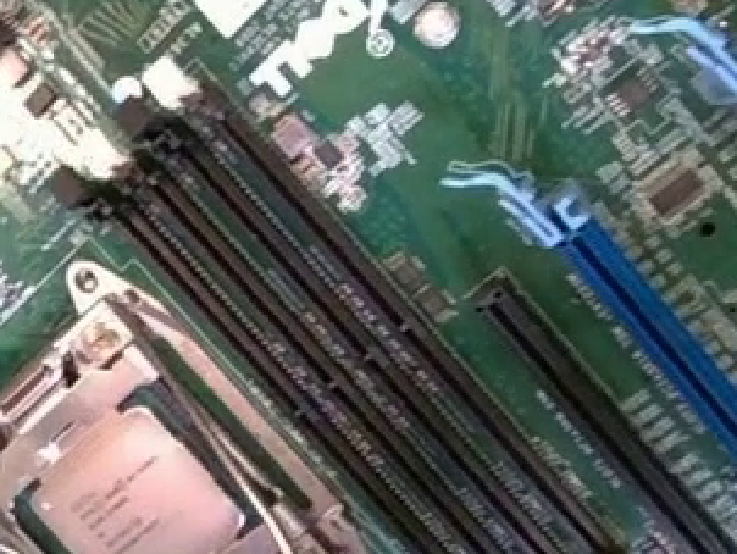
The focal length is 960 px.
[request] Where along the depth axis is pixel (474,479), counting from the camera?
A: 0.415 metres
B: 0.215 metres
[reply] B
[request] Report the depth value at the cpu at (123,491).
A: 0.335 metres
B: 0.508 metres
C: 0.221 metres
[reply] C
[request] What is the distance between the camera and the green motherboard at (640,111)?
A: 0.199 metres
B: 0.114 metres
[reply] A
[request] Find the distance between pixel (147,157) and the camera.
A: 0.325 metres
B: 0.128 metres
C: 0.203 metres
D: 0.518 metres
[reply] C
[request] the depth at pixel (577,472)?
A: 0.439 metres
B: 0.217 metres
[reply] B
[request] Could you estimate how far pixel (162,503) is from the camera?
A: 2.339 metres
B: 1.065 metres
C: 0.485 metres
D: 0.221 metres
[reply] D
[request] For this image, determine the depth of pixel (467,291).
A: 0.211 metres
B: 0.104 metres
C: 0.051 metres
D: 0.429 metres
[reply] A
